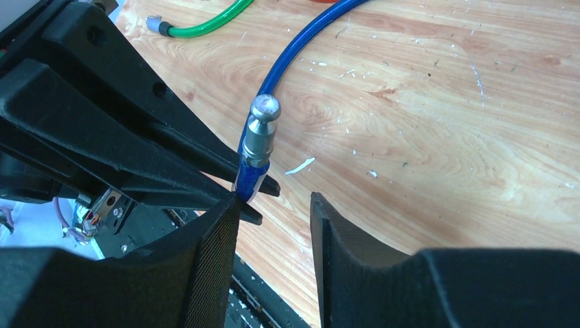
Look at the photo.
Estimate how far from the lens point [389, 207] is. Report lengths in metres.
Looks like 0.233 metres.
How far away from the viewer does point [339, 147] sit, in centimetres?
Point [339, 147] sits about 26.7 centimetres away.
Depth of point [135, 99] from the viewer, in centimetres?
Estimated at 12.8 centimetres.
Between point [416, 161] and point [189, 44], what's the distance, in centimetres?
They're about 36.3 centimetres apart.
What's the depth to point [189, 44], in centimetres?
43.2 centimetres from the camera.
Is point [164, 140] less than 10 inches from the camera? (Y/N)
Y
